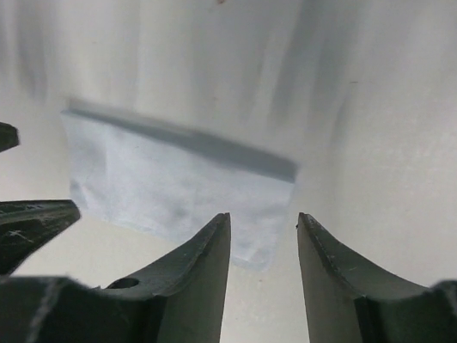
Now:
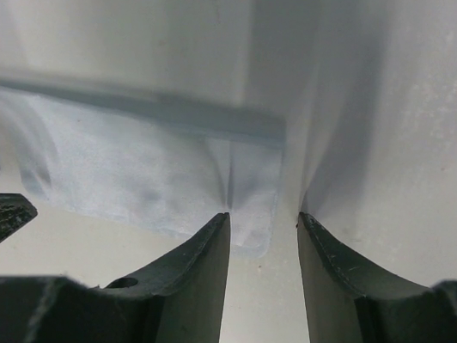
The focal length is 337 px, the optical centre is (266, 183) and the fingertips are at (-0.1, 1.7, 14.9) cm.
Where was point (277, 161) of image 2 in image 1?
[287, 193]
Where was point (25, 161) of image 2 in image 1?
[76, 174]
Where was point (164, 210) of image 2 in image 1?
[189, 225]
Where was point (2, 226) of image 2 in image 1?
[53, 229]
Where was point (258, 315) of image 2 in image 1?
[256, 327]
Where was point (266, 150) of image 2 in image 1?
[280, 183]
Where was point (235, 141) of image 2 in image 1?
[257, 174]
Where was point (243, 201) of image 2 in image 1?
[255, 222]
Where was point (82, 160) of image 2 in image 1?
[129, 178]
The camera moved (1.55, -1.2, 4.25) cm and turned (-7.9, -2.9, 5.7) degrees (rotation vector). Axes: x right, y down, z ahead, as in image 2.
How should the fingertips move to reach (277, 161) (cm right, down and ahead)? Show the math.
In image 1: (287, 193)
Lens distortion: small
Corrected for the turn = (287, 193) rotated by (7.9, 2.9, -5.7) degrees = (303, 143)
Shift in x = 303 − 277 = 26 px
Pixels from centre = 303 − 266 = 37 px
Depth = (focal length × move right − pixels from centre × move ahead) / shift = (337 × 1.55 − 37 × 4.25) / 26 = (522.35 − 157.25) / 26 = 365.1 / 26 = 14.0 cm
Right of the camera = (x − centre x) × depth / focal length = (277 − 266) × 14.0 / 337 = 0.5 cm
Down from the camera = (y − centre y) × depth / focal length = (161 − 183) × 14.0 / 337 = -0.9 cm
Offset = (right, down, depth) − fingertips = (0.5, -0.9, 14.0) − (-0.1, 1.7, 14.9) = (0.6, -2.6, -0.9) cm
Would the fingertips close on that exact spot? no
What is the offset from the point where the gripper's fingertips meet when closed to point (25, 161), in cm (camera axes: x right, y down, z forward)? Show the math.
In image 1: (76, 174)
Lens distortion: small
Corrected for the turn = (76, 174) rotated by (7.9, 2.9, -5.7) degrees = (94, 146)
Shift in x = 94 − 25 = 69 px
Pixels from centre = 94 − 266 = -172 px
Depth = (focal length × move right − pixels from centre × move ahead) / shift = (337 × 1.55 − (-172) × 4.25) / 69 = (522.35 − (-731)) / 69 = 1253.35 / 69 = 18.2 cm
Right of the camera ≈ -13.2 cm
Down from the camera ≈ -1.2 cm
Offset = (right, down, depth) − fingertips = (-13.2, -1.2, 18.2) − (-0.1, 1.7, 14.9) = (-13.1, -2.9, 3.3) cm
Would the fingertips close on that exact spot? no
